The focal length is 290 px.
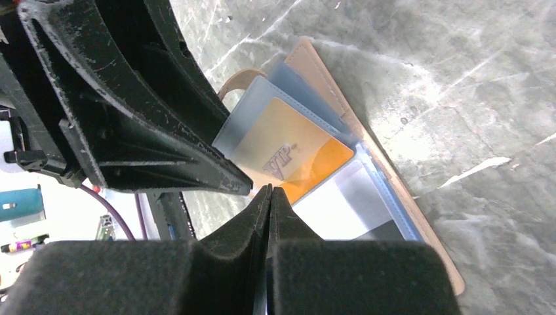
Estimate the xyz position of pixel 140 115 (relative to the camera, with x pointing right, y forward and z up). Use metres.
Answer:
(-0.062, 0.123, 0.018)

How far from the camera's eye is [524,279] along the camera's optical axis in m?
0.111

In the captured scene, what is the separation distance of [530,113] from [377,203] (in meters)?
0.077

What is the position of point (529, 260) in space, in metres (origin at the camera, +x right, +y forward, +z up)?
(0.096, 0.109, -0.041)

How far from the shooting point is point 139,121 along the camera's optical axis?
12.4cm

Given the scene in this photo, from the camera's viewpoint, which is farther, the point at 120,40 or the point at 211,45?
the point at 211,45

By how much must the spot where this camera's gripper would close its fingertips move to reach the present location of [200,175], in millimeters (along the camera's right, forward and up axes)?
(-40, 10, 8)

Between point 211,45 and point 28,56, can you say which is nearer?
point 28,56

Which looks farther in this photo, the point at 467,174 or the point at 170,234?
the point at 170,234

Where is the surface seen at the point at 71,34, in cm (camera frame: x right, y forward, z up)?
(-7.5, 9.9, 4.3)

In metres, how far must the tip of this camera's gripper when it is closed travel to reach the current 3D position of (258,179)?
0.037

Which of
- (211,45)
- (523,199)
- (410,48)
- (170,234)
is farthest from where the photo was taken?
(170,234)

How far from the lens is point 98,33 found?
4.28 inches

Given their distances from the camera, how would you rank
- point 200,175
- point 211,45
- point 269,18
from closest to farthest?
point 200,175 < point 269,18 < point 211,45

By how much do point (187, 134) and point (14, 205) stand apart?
2.728 m

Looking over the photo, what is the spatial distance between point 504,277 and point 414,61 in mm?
100

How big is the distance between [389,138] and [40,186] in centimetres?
280.8

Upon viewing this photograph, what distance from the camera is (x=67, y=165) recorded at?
14.7 cm

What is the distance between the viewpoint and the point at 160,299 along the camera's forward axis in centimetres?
2.9

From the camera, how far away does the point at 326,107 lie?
6.34 inches

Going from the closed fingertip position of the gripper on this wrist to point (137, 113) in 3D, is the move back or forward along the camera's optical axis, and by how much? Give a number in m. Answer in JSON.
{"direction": "back", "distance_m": 0.027}

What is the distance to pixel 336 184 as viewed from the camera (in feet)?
0.574

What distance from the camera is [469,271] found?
12.5 centimetres

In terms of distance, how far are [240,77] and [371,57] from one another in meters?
0.084

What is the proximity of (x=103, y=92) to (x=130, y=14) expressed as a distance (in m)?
0.050

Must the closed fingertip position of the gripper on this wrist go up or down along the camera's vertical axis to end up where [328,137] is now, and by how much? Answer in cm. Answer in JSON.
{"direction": "up", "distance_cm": 2.9}

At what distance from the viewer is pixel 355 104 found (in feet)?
0.520
